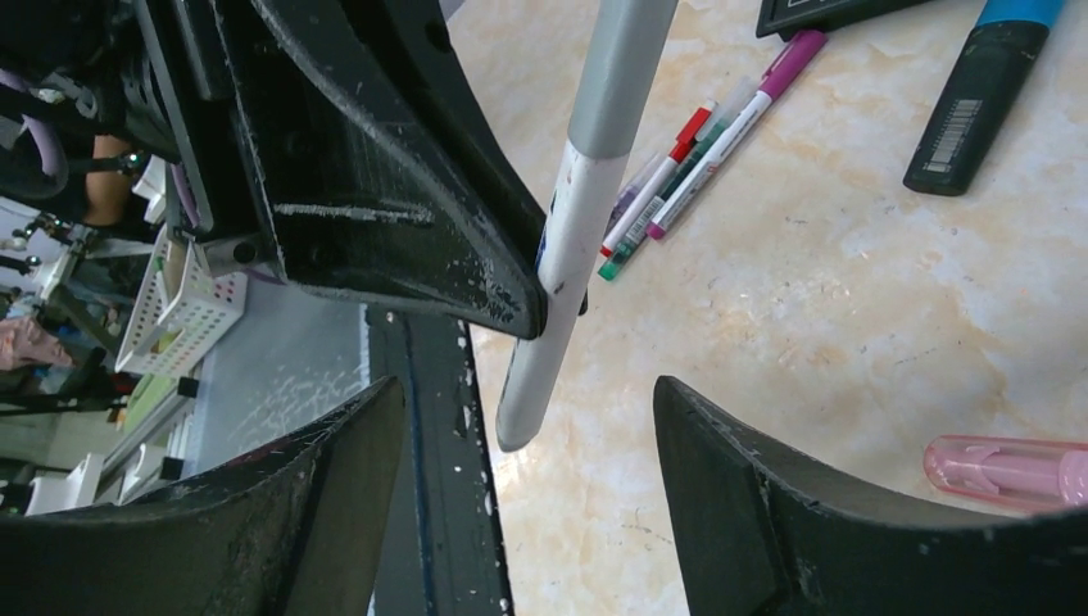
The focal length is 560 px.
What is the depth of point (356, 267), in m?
0.152
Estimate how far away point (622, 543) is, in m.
0.279
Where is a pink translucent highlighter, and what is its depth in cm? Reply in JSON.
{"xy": [1018, 474], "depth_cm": 18.1}
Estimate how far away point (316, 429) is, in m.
0.103
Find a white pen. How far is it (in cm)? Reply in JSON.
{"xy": [633, 25], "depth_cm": 8.8}
